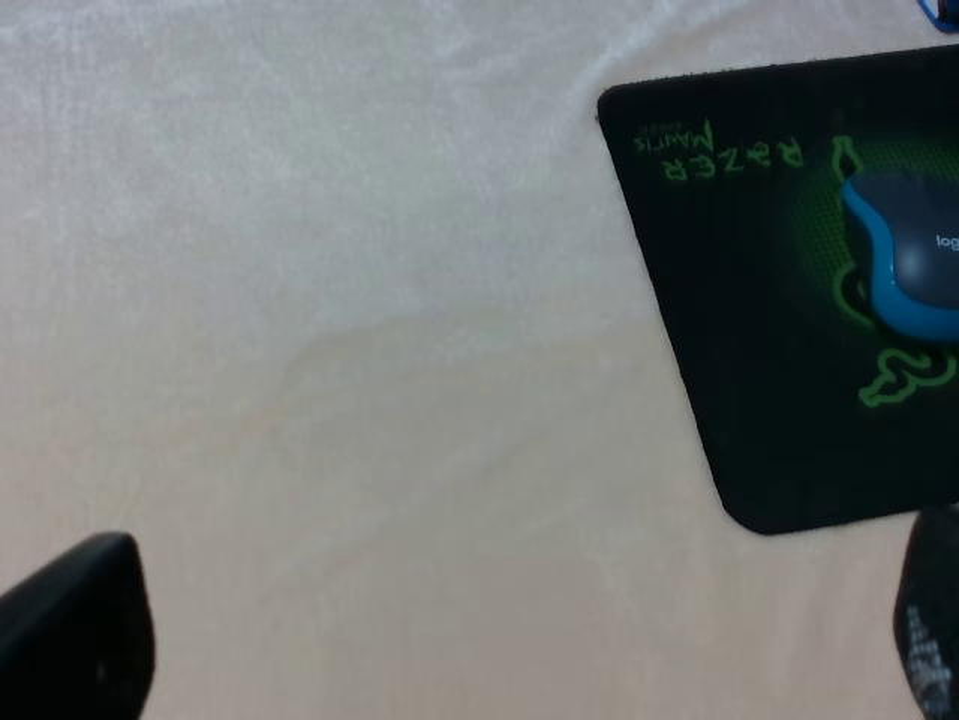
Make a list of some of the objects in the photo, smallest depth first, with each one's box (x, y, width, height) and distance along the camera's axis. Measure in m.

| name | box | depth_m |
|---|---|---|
| black mouse pad | [599, 48, 360, 486] | 0.384 |
| blue computer mouse | [842, 171, 117, 173] | 0.392 |

